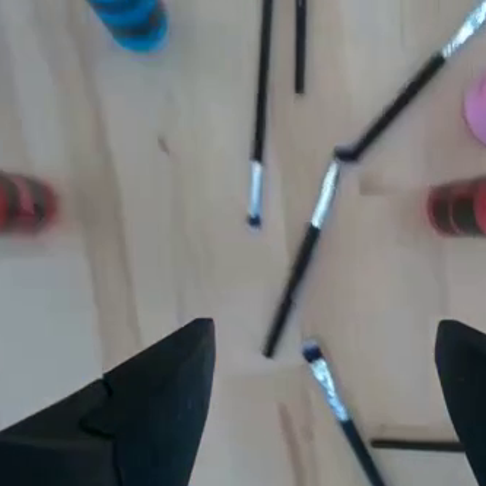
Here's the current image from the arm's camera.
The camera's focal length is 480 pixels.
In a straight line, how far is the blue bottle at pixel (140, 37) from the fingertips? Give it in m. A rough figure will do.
It measures 0.22 m.
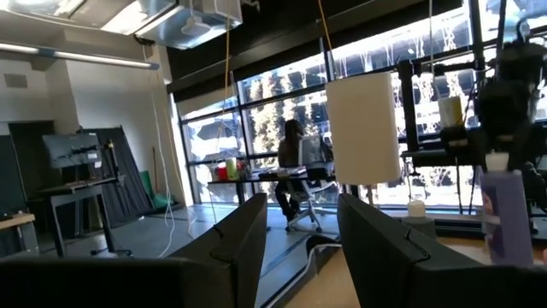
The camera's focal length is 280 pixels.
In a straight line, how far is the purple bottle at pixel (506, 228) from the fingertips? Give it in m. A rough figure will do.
It measures 0.43 m.
